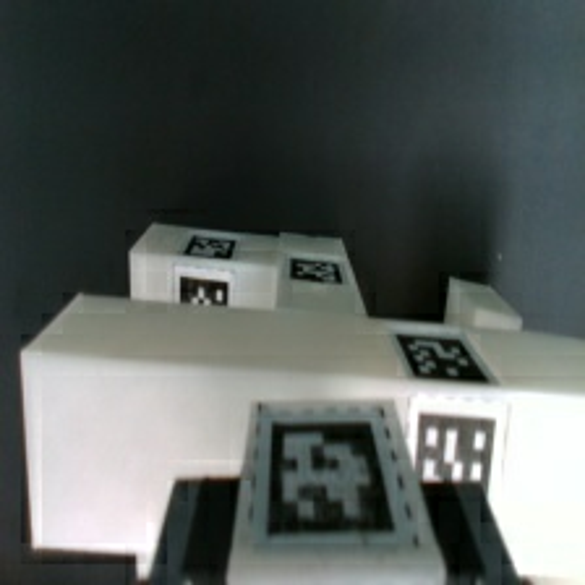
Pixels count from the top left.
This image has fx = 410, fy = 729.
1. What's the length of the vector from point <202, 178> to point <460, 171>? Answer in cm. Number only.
12.2
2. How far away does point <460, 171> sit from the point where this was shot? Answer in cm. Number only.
19.5
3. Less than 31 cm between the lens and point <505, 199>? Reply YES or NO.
YES.
